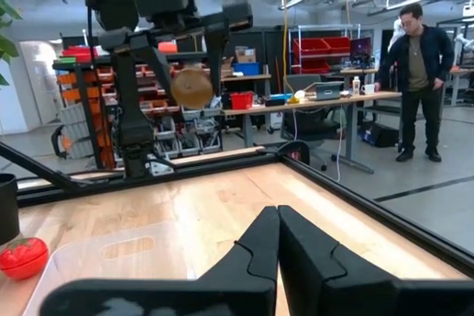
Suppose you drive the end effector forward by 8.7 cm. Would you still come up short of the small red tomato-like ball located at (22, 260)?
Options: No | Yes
Yes

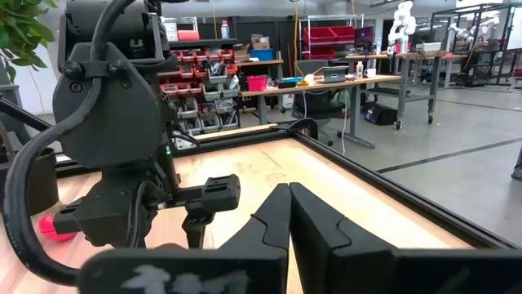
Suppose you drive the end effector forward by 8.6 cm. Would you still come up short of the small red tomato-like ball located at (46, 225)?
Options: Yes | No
Yes

